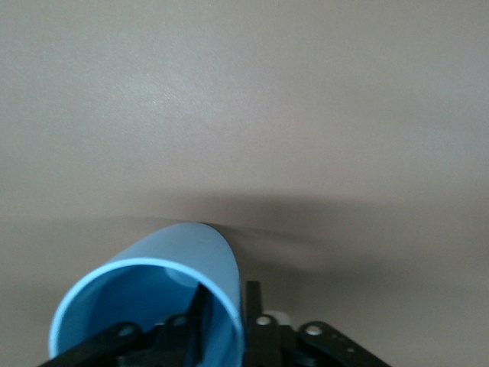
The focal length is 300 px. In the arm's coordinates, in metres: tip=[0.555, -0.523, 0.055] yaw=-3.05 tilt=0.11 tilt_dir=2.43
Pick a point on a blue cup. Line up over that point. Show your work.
Blue cup: at (153, 293)
Going straight down, the gripper lands at: (227, 255)
Gap right in the image ≈ -0.047 m
Gap up in the image ≈ -0.010 m
Image right, in the arm's axes = (cos(yaw), sin(yaw)) = (cos(-3.05), sin(-3.05)) = (-0.996, -0.091)
Image up, in the arm's axes = (-sin(yaw), cos(yaw)) = (0.091, -0.996)
Move = gap right * image right + gap up * image up = -0.047 * (-0.996, -0.091) + (-0.010) * (0.091, -0.996) = (0.046, 0.014) m
Target = tip + move = (0.555, -0.523) + (0.046, 0.014) = (0.601, -0.509) m
Distance to move = sqrt(0.046^2 + 0.014^2) = 0.048 m
Lined up already (within 0.02 m)? 0.048 >= 0.02, so no
